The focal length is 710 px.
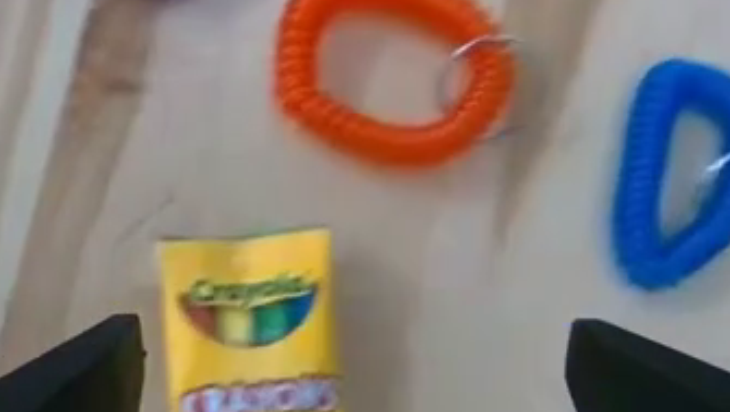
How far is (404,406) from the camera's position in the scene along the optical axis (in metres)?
0.164

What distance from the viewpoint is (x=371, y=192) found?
16.6cm

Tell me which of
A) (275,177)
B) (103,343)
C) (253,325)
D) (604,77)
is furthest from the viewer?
(604,77)

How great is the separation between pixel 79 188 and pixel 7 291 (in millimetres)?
27

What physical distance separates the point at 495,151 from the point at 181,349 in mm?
88

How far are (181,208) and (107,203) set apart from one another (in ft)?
0.053

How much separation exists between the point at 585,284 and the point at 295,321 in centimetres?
7.7

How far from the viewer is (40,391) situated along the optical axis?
0.239ft

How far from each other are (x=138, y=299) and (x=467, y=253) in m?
0.077

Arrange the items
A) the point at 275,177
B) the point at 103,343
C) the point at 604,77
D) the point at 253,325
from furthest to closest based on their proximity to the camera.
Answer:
the point at 604,77
the point at 275,177
the point at 253,325
the point at 103,343

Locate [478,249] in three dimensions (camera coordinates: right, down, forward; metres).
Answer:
(0.026, 0.011, 0.172)

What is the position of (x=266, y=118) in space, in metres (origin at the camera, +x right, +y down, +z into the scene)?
(-0.023, -0.020, 0.161)

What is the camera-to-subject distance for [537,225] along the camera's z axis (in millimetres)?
176

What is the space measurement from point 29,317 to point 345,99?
8.6cm

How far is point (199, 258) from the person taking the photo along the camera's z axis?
0.462ft

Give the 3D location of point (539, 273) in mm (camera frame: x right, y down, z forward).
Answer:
(42, 16, 175)

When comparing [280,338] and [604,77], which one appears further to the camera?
[604,77]

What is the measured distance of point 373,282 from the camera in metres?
0.165

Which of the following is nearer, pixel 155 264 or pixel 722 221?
pixel 155 264

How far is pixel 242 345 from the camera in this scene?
0.139 metres

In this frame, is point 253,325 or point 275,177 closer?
point 253,325

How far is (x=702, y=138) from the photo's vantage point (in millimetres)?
188

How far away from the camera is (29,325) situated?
5.69 inches
